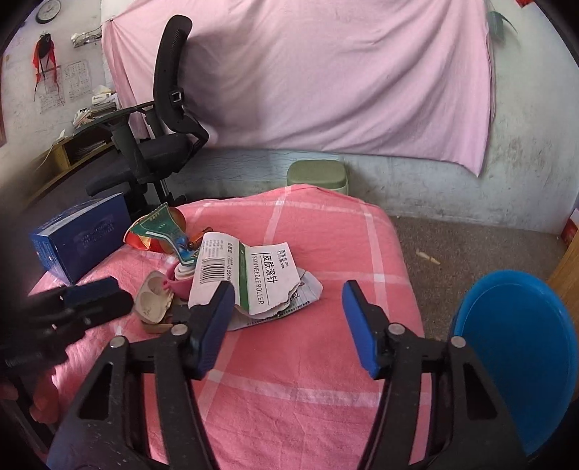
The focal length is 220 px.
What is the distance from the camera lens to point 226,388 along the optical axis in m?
0.11

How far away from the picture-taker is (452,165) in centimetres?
81.8

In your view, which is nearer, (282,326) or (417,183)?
(282,326)

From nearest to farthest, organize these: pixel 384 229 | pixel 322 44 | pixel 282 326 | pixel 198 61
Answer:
pixel 282 326, pixel 384 229, pixel 322 44, pixel 198 61

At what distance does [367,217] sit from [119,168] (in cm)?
79.7

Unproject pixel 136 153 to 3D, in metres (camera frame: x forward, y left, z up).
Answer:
(0.549, 0.482, 0.256)

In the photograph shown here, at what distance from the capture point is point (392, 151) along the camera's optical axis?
2.780ft

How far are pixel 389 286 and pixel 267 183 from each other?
3.419ft

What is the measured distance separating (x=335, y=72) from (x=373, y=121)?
25.2 cm

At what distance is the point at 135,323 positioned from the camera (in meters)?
0.15

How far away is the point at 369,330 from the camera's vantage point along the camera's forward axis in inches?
3.07

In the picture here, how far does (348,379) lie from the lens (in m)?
0.11

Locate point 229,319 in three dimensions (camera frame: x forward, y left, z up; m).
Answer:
(0.103, 0.030, -0.042)

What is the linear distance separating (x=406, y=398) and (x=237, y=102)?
1057mm

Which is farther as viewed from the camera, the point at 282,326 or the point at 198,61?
the point at 198,61

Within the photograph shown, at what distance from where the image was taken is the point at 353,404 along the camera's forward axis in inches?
3.77

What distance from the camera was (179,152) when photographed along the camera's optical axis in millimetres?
695

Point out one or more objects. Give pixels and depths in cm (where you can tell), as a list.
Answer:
- clamshell case [154, 300]: 15.2 cm
- blue bin [519, 358]
- white torn box [246, 278]: 16.0 cm
